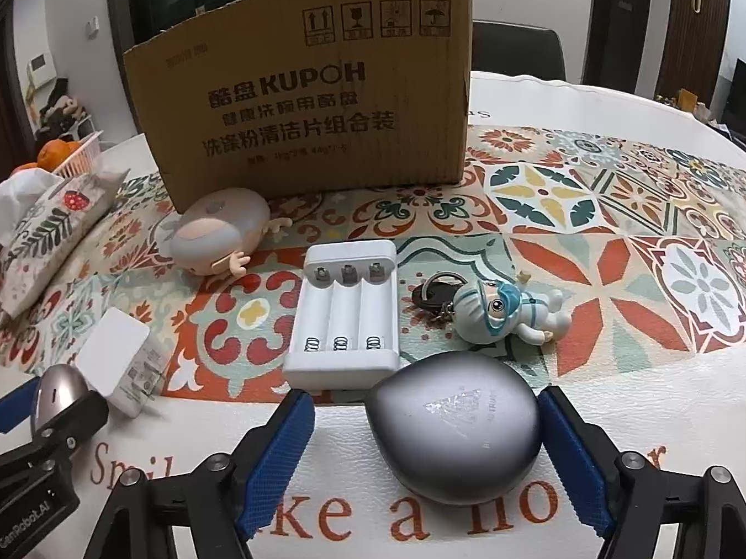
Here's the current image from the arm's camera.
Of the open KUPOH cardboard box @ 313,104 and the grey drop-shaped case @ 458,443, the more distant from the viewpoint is the open KUPOH cardboard box.
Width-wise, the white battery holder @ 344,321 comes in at 1.9 inches.
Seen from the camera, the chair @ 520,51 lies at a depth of 23.7 inches.
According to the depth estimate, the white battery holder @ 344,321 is 5.8 inches from the camera.
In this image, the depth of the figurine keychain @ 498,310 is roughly 5.1 inches.
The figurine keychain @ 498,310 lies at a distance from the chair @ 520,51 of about 30.3 inches.
